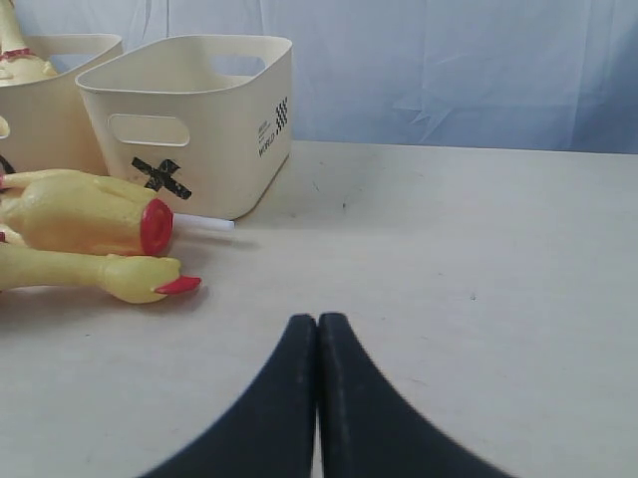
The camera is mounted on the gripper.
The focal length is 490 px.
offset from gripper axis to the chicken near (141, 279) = 135 millimetres left, 108 millimetres down.
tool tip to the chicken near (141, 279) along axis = 246 millimetres.
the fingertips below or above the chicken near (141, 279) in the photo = Below.
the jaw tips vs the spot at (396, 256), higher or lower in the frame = Lower.
